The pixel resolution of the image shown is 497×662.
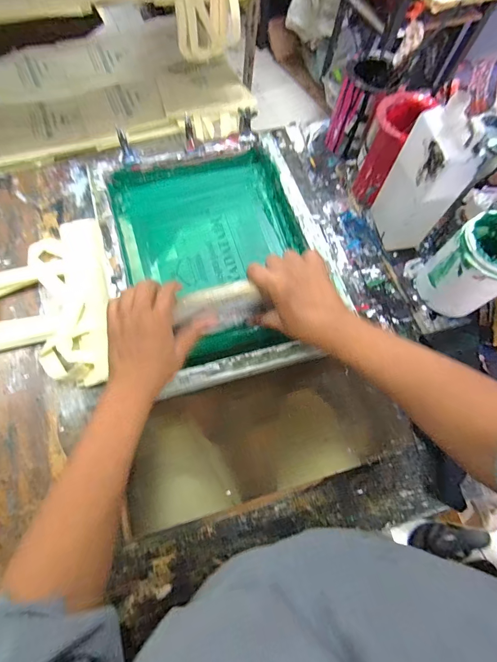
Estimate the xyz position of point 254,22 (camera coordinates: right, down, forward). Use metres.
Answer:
(0.020, -1.024, 1.091)

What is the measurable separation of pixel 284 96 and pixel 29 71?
4.657 ft

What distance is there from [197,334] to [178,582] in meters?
0.301

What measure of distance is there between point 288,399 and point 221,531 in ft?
1.141

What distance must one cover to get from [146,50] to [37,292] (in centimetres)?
124.6

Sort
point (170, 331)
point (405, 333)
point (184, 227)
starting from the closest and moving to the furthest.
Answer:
point (170, 331)
point (405, 333)
point (184, 227)

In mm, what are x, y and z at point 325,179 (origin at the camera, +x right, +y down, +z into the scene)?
(154, -306, 679)

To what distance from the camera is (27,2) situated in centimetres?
83.8

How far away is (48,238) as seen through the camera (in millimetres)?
579

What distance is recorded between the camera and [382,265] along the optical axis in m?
0.603

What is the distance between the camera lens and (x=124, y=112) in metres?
1.163

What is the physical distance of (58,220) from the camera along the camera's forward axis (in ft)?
2.002

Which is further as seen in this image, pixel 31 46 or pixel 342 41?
pixel 342 41

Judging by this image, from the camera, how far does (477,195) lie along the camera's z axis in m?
0.519

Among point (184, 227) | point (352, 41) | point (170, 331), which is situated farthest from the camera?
point (352, 41)

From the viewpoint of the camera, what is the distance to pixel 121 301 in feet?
1.304

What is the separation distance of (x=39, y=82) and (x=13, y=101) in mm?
140

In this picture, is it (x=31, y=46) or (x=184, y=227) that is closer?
(x=184, y=227)

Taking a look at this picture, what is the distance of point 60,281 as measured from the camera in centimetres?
55.1

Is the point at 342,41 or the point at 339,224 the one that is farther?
the point at 342,41

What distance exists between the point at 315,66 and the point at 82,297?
84.63 inches

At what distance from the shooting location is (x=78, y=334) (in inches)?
20.26

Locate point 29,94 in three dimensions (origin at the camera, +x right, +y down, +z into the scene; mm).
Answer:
(-797, -860, 1180)
